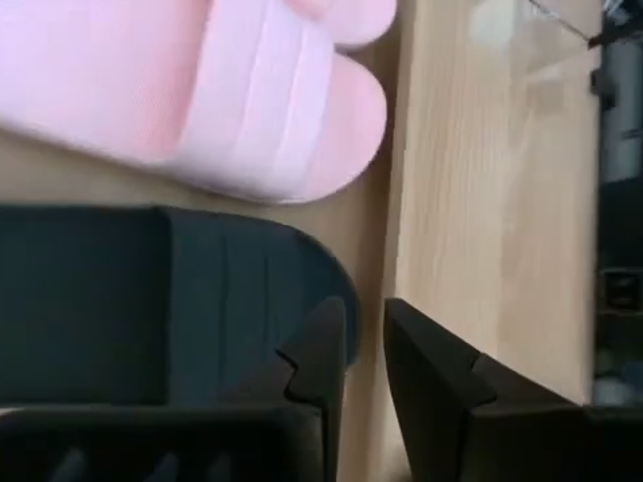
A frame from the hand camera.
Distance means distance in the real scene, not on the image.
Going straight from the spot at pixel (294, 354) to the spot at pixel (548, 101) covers 34.0 centimetres.
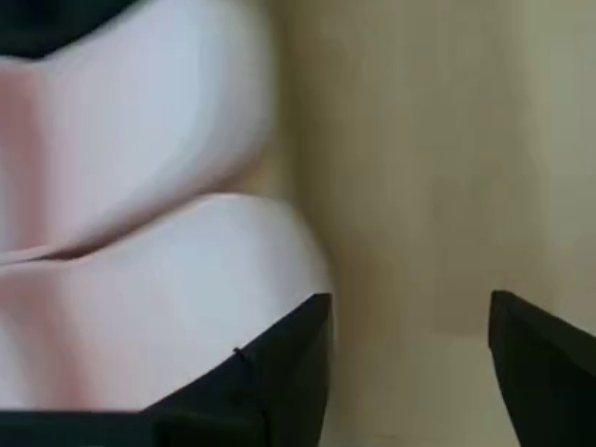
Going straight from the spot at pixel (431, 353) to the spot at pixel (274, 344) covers 15.0 centimetres.
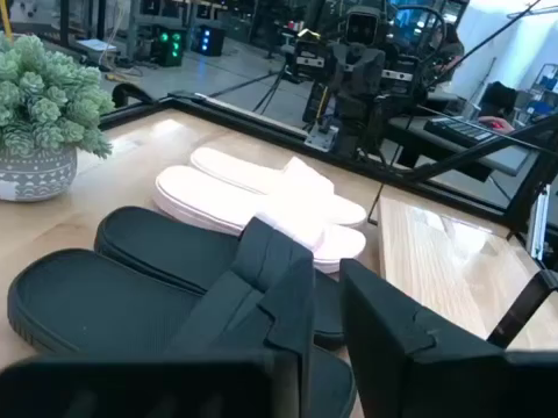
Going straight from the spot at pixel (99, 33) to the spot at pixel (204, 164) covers 411.2 centimetres.
